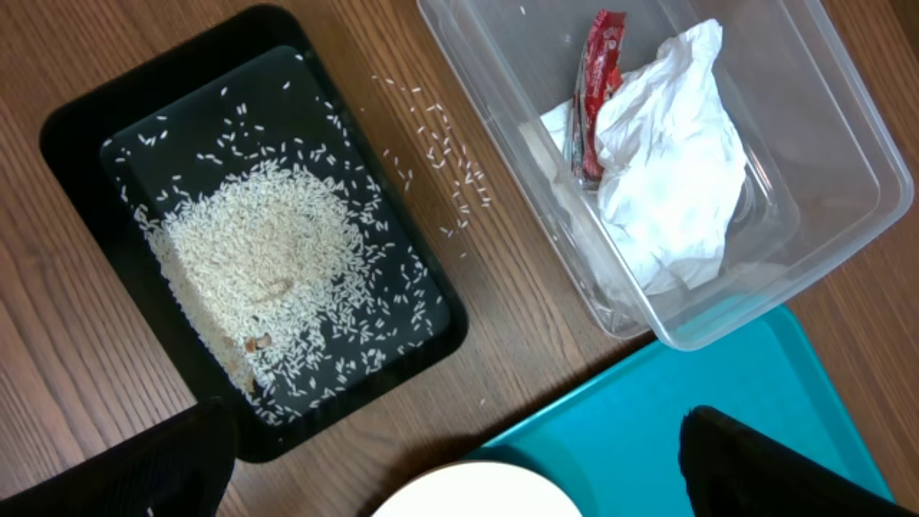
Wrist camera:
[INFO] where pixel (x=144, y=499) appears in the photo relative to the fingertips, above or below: below
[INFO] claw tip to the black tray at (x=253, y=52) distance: 13.5 in
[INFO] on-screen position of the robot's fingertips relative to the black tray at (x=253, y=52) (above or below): below
